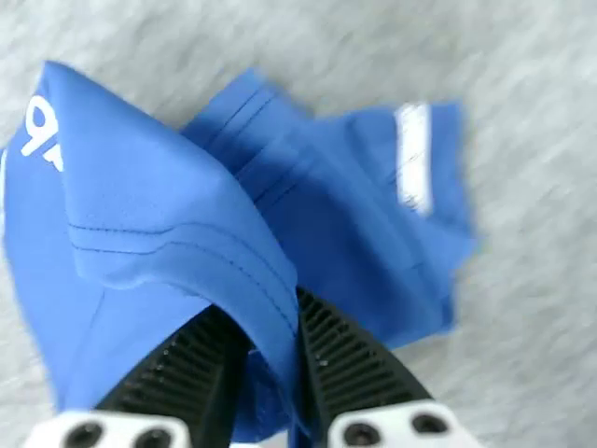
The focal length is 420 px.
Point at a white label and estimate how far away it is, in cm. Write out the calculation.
Location: (411, 159)
Opposite edges: (413, 103), (414, 209)
Span in the image = sqrt((414 - 413)^2 + (209 - 103)^2) = 106 px
Real span ≈ 4.7 cm
Depth = focal length * real span / span in the image = 420 * 4.7 / 106 = 18.6 cm
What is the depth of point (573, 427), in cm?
20.8
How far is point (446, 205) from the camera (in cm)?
17.7
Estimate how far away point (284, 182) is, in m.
0.170
